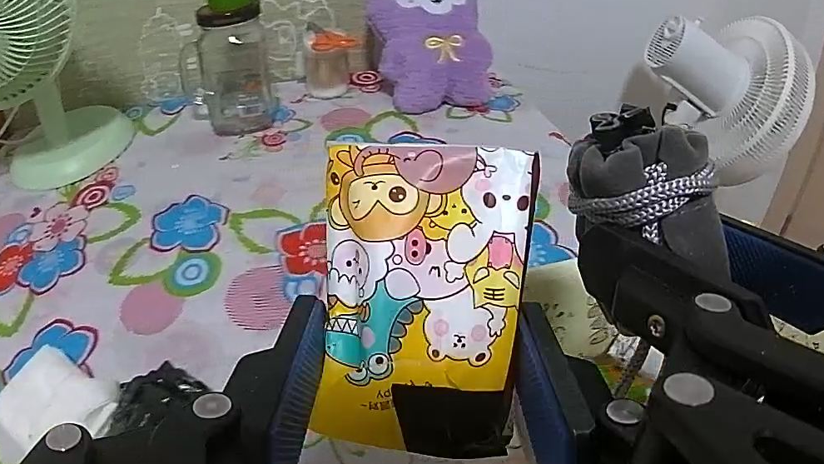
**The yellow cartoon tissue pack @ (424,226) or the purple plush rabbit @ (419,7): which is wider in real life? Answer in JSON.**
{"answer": "purple plush rabbit"}

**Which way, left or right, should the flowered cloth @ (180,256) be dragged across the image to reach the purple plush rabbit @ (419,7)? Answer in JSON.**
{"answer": "right"}

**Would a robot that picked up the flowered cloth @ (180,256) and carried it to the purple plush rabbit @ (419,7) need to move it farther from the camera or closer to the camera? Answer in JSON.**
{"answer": "farther"}

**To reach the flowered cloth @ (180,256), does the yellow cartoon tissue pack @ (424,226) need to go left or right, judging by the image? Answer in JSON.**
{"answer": "left"}

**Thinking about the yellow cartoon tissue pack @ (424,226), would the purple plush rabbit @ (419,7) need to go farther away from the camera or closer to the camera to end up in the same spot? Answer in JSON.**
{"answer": "closer"}

